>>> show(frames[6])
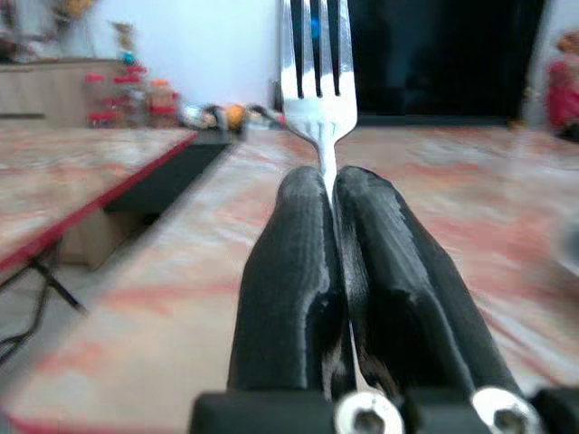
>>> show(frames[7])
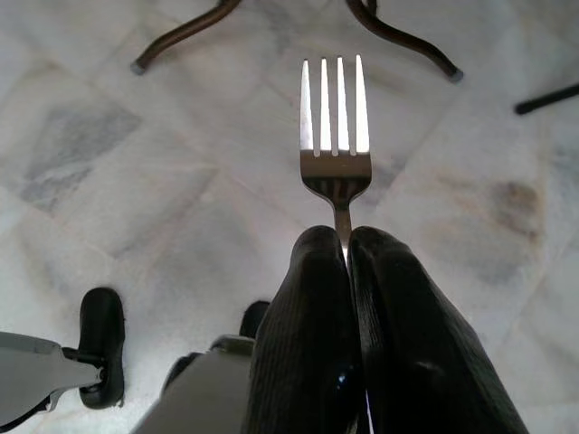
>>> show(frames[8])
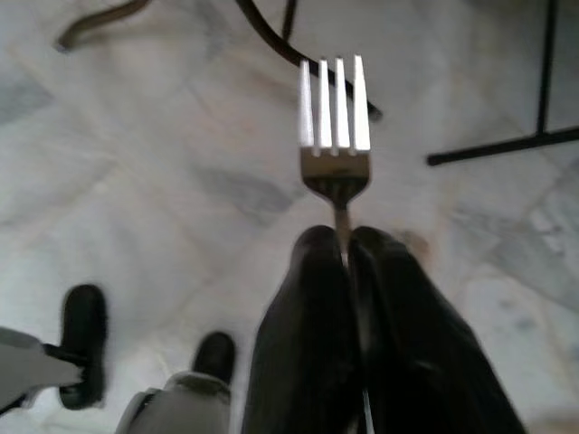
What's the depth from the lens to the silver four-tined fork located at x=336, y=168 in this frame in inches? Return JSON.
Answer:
{"answer_in": 4.5}
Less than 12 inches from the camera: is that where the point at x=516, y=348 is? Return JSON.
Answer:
{"answer": false}
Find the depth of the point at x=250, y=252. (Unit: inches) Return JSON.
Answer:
{"answer_in": 25.9}
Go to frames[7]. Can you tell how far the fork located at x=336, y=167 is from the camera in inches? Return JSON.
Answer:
{"answer_in": 4.7}
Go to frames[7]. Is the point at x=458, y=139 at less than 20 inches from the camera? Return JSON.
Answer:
{"answer": false}
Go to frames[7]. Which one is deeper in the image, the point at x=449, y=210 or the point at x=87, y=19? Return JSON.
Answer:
{"answer": "point at x=87, y=19"}
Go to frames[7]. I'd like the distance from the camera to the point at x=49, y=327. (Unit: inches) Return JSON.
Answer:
{"answer_in": 24.9}
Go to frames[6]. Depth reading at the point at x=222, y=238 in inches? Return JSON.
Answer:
{"answer_in": 16.5}
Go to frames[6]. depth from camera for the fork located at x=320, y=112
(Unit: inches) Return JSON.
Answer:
{"answer_in": 4.6}
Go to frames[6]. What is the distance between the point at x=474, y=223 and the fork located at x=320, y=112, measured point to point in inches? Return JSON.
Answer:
{"answer_in": 16.2}
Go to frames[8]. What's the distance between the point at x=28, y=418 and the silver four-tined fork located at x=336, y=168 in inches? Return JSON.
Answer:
{"answer_in": 29.0}
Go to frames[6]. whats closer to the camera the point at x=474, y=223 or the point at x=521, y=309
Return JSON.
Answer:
{"answer": "point at x=521, y=309"}
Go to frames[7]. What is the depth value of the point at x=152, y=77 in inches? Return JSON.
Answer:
{"answer_in": 28.5}
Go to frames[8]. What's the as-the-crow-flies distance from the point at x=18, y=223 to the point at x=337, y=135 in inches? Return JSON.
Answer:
{"answer_in": 28.6}
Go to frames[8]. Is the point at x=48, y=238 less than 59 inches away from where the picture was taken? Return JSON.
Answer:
{"answer": true}
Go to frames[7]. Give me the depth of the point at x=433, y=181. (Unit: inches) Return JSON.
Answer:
{"answer_in": 27.0}
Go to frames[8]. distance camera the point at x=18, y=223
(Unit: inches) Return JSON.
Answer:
{"answer_in": 25.3}
